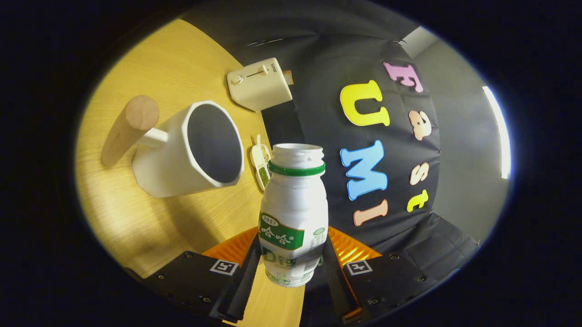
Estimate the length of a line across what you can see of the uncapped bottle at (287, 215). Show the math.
Real size: about 5.0 cm
Edges: (259, 215), (328, 215)
Apparent size = 328 - 259 = 69 px
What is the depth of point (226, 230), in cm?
23.0
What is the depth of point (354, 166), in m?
0.82
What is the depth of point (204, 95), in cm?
27.7
